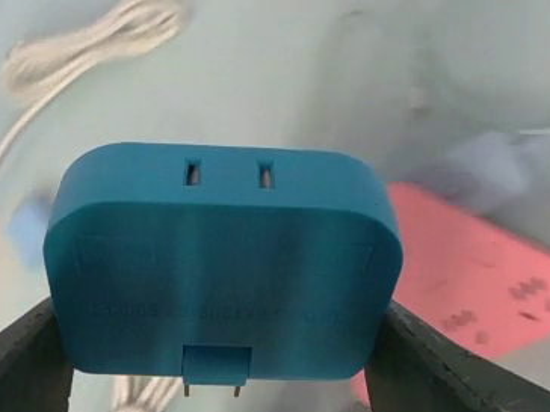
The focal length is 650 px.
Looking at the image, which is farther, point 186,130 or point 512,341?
point 186,130

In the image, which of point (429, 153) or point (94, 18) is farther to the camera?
point (94, 18)

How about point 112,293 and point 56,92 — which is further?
point 56,92

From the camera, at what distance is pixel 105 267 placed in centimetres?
11.4

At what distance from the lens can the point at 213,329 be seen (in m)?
0.125

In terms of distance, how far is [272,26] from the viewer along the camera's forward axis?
0.514m

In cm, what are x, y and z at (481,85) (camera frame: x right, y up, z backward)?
(13.6, 8.0, -44.7)

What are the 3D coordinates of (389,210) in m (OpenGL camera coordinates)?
(0.020, -0.001, -0.117)

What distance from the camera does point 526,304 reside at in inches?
14.74

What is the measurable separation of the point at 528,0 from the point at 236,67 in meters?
0.211

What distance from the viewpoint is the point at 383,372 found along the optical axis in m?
0.129

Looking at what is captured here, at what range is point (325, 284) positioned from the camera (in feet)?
0.393

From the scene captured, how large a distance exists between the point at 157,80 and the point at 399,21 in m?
0.199

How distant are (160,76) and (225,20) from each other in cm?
7.0

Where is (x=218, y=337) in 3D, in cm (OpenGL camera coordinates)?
(-1.1, -2.6, -12.7)

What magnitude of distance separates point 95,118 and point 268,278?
475mm

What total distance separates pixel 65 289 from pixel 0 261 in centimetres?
49.4

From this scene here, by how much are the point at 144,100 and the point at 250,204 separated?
0.456 meters

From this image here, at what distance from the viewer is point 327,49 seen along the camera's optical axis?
1.619ft

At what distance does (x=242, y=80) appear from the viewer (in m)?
0.514

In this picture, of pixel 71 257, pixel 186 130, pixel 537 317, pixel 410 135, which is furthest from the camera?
pixel 186 130

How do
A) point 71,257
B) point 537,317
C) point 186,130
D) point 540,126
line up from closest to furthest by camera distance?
point 71,257, point 537,317, point 540,126, point 186,130

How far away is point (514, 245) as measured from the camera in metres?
0.375
